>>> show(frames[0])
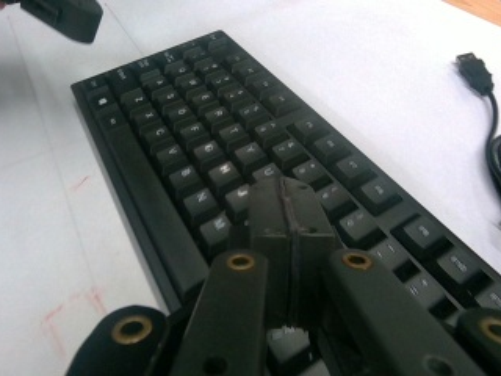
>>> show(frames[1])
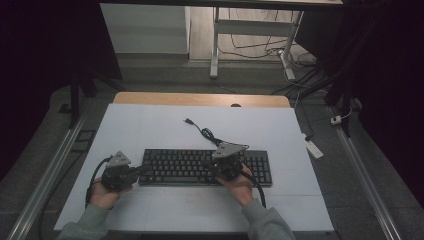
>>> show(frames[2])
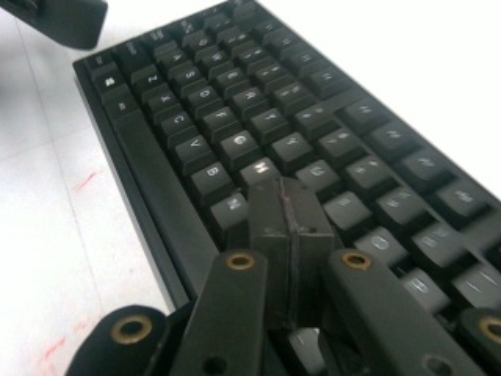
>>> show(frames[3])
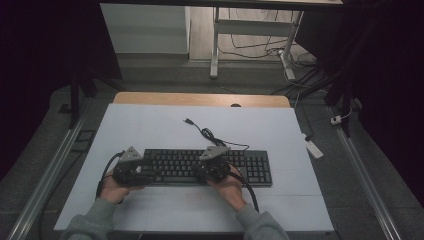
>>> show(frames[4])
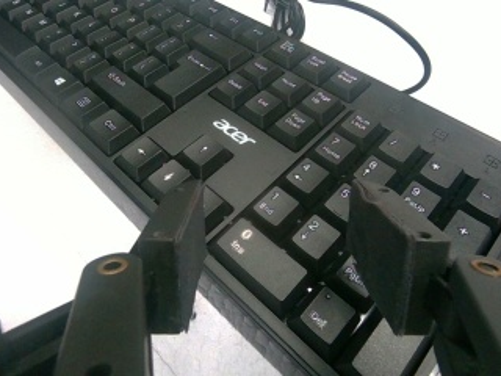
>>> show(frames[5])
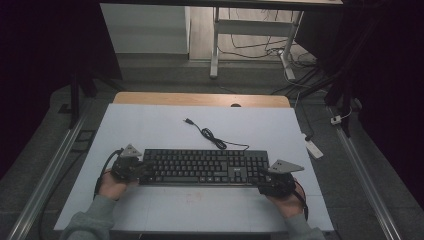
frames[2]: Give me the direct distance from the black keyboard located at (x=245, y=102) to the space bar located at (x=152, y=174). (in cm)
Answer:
5.7
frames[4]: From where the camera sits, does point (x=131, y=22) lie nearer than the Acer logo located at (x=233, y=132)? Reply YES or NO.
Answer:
NO.
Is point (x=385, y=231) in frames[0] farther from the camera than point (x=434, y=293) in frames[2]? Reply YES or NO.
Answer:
YES.
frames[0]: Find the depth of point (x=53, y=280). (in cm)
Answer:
16.6
